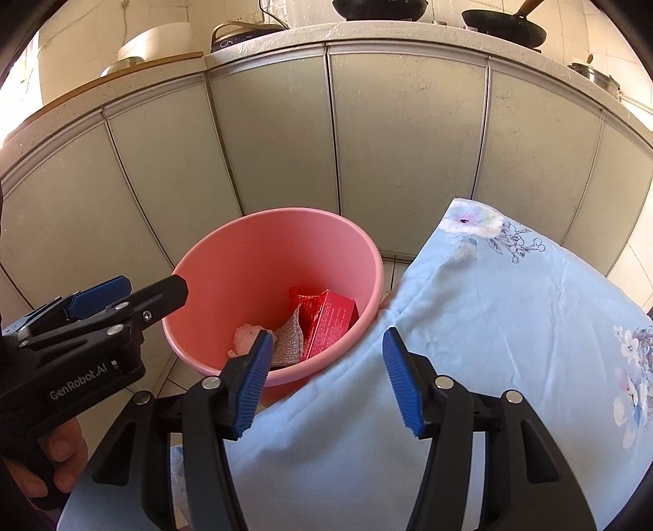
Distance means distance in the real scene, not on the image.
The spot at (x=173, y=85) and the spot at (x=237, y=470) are 776 mm apart.
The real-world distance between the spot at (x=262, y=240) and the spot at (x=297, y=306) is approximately 104 mm.
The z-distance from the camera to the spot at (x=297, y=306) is 350 mm.
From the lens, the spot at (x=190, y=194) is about 629 mm away.
